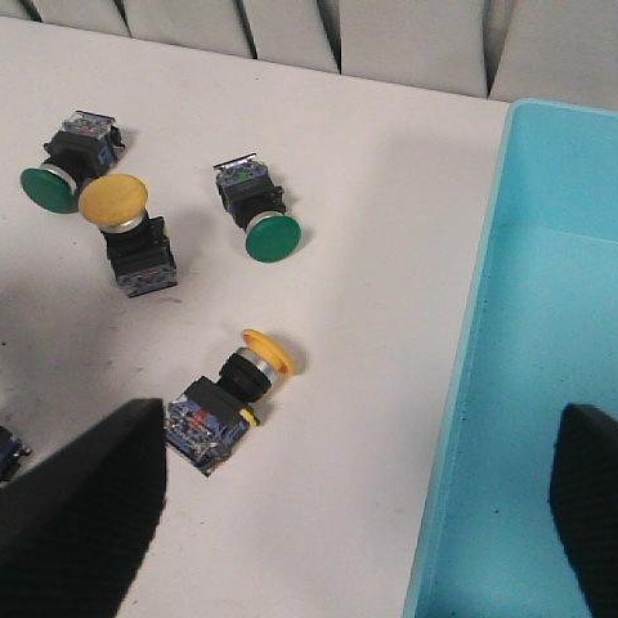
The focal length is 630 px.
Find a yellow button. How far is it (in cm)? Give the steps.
Pixel: (112, 200)
Opposite edges: (79, 200), (146, 200)
Size in pixels = 146 - 79 = 67 px
Physical size ≈ 3.8 cm
Depth = focal length × physical size / size in pixels = 630 × 3.8 / 67 = 35.7 cm
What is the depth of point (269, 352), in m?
0.365
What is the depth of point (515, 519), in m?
0.340
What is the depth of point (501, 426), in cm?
36.8
